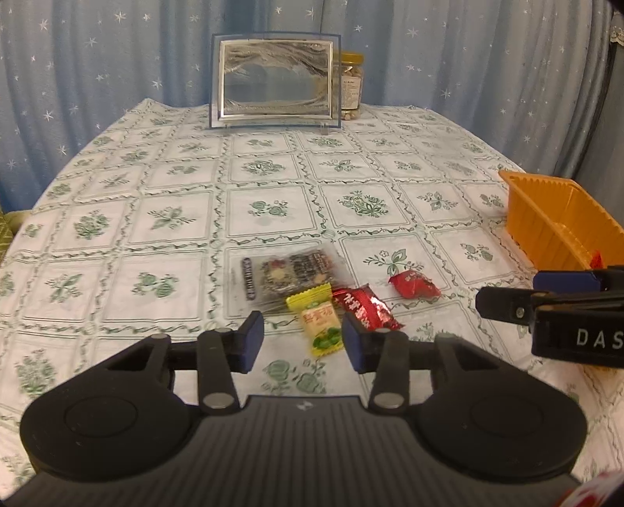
[INFO] point-to-point distance the yellow-green candy packet at (320, 324)–the red wrapped candy at (366, 307) (metres): 0.03
[INFO] the orange tray at (545, 222) distance to camera (metres): 0.21
[INFO] nearer to lens (the red wrapped candy at (366, 307) / the spot at (112, 150)): red wrapped candy at (366, 307)
[INFO] the yellow-green candy packet at (320, 324) camera range (metres): 0.18
[INFO] depth to the spot at (372, 146) (metres): 0.42
[INFO] camera proximity the spot at (111, 43) vs the spot at (413, 421): spot at (413, 421)
[INFO] the spot at (313, 392) z-depth (metres): 0.16
[INFO] the spot at (149, 194) z distance from camera (metres): 0.30
